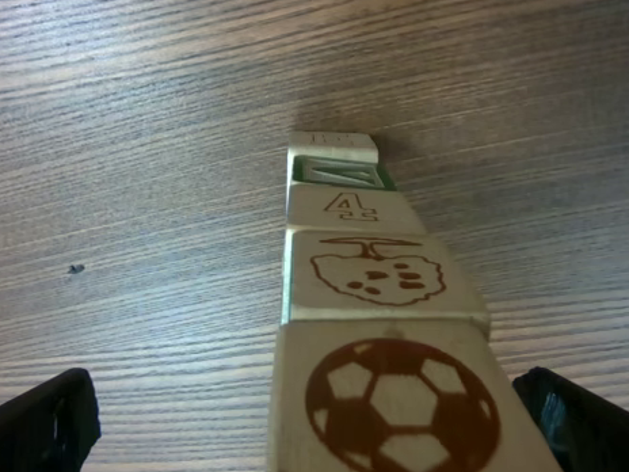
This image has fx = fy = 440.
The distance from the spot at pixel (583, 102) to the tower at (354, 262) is 14 centimeters.
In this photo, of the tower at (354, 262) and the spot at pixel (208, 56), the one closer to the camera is the tower at (354, 262).
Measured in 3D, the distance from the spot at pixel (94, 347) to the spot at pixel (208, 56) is 15 centimeters.
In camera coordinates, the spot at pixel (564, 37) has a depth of 16 centimeters.
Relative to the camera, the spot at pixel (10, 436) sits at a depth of 7 centimeters.
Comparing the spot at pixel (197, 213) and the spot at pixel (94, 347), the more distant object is the spot at pixel (94, 347).
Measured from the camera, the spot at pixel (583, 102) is 17 centimeters away.
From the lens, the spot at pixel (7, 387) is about 23 centimeters away.
